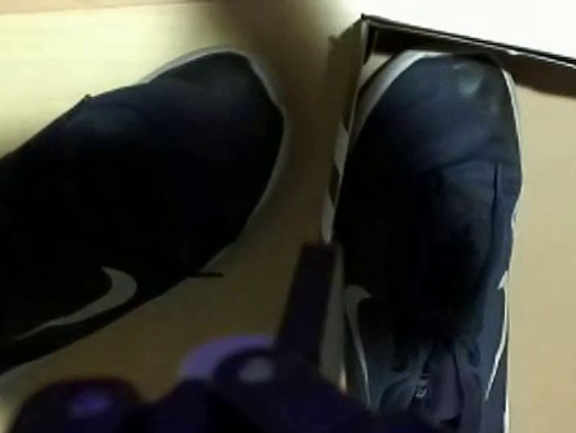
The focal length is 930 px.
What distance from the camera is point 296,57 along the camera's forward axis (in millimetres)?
560

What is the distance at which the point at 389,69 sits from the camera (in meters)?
0.501

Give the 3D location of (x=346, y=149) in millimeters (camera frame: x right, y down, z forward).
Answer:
(33, -37, 510)

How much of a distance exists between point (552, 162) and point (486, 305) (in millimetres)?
126

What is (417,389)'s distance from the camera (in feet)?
1.617

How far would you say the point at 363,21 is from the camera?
1.679 feet

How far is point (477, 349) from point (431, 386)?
3.2 cm

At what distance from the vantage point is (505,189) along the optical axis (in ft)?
1.651

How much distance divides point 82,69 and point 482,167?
9.62 inches

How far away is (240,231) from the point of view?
544 mm

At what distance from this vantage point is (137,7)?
22.04 inches

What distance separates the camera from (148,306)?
60.4 centimetres

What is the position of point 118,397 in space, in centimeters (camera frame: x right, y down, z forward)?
(-1.9, 2.1, 11.4)

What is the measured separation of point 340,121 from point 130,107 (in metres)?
0.123

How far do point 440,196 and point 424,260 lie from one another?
0.118ft

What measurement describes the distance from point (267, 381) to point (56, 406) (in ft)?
0.078

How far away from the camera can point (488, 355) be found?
512 mm

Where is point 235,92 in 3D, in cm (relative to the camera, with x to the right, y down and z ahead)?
(-2.7, -6.8, 51.4)
